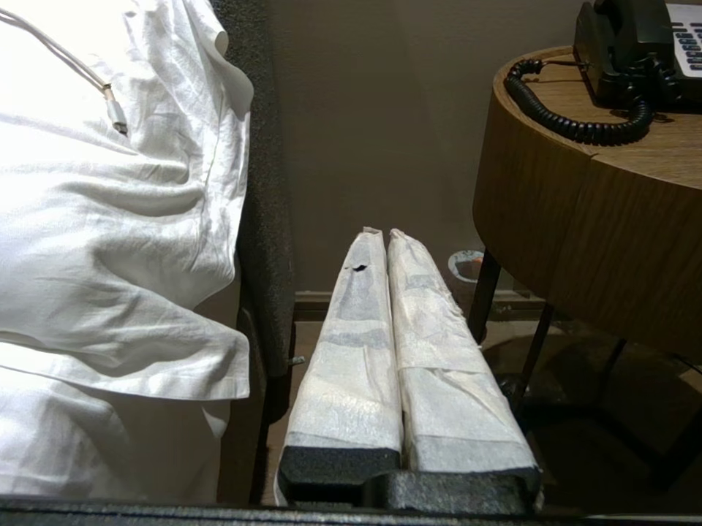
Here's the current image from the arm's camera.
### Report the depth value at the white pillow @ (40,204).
27.6 cm or so.

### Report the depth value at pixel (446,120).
80.4 cm or so.

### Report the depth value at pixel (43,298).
26.2 cm or so.

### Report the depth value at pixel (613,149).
40.2 cm or so.

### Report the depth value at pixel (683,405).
88.5 cm or so.

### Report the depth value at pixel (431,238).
97.5 cm or so.

